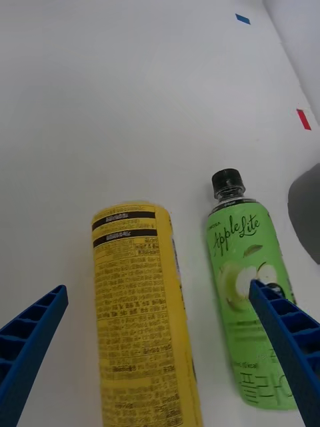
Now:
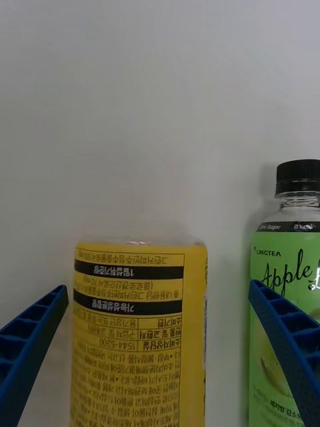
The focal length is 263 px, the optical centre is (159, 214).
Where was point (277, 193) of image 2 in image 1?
[215, 193]
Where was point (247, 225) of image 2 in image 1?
[203, 221]
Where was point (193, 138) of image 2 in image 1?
[156, 170]
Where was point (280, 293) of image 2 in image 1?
[225, 246]
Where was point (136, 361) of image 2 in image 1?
[135, 261]
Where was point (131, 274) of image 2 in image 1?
[126, 216]
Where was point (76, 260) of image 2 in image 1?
[93, 224]
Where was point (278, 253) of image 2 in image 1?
[218, 223]
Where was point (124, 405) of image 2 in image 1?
[131, 288]
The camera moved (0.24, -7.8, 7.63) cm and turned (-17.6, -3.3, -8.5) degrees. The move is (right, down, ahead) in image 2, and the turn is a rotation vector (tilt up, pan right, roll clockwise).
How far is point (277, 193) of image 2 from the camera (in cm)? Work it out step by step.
Match in image 1: (215, 193)
Lens distortion: small
With the camera's turn undone = (215, 193) rotated by (17.6, 3.3, 8.5) degrees = (245, 117)
Shift in y = 117 - 193 = -76 px
Pixels from centre = 117 - 214 = -97 px
Depth = (focal length * move down - pixels from centre * move ahead) / shift = (263 * (-7.8) - (-97) * 7.63) / (-76) = (-2051.4 - (-740.11)) / (-76) = -1311.29 / (-76) = 17.3 cm
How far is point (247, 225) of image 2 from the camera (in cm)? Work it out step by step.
Match in image 1: (203, 221)
Lens distortion: small
With the camera's turn undone = (203, 221) rotated by (17.6, 3.3, 8.5) degrees = (225, 146)
Shift in y = 146 - 225 = -79 px
Pixels from centre = 146 - 214 = -68 px
Depth = (focal length * move down - pixels from centre * move ahead) / shift = (263 * (-7.8) - (-68) * 7.63) / (-79) = (-2051.4 - (-518.84)) / (-79) = -1532.56 / (-79) = 19.4 cm
